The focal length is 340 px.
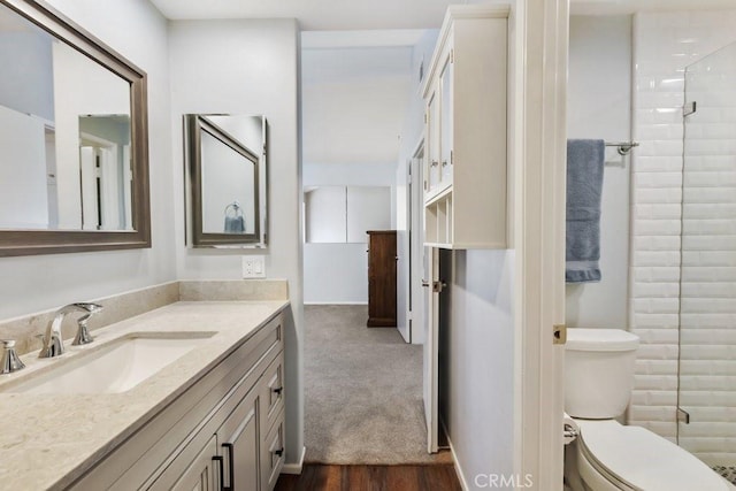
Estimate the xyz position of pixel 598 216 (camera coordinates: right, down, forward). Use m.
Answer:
(1.12, -0.14, 1.63)

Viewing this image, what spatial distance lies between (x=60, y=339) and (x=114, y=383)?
226mm

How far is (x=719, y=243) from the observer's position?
169cm

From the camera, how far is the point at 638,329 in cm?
173

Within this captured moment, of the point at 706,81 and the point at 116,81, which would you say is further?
the point at 706,81

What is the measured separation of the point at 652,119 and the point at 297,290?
203 cm

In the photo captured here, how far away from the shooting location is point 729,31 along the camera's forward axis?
1.69m

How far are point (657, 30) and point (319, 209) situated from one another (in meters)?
5.03

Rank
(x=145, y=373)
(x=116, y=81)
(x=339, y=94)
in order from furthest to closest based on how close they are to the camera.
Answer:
(x=339, y=94) > (x=116, y=81) > (x=145, y=373)

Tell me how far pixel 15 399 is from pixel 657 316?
8.07 ft

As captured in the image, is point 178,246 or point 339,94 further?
point 339,94

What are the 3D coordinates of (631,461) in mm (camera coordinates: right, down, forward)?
(1005, 823, 1279)

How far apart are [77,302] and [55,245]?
20cm

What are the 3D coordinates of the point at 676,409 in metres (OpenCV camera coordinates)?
(1.60, 0.85, 1.74)

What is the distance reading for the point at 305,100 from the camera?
376 cm

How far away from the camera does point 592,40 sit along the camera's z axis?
5.54 feet

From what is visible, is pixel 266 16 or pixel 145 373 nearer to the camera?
pixel 145 373

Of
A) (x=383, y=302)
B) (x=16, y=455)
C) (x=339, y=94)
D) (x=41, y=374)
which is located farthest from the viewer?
(x=383, y=302)

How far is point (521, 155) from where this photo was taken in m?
0.97

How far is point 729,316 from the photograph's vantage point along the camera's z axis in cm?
171

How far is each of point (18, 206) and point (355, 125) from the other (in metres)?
3.85

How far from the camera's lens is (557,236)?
0.97 m

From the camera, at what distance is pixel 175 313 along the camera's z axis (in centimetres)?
152
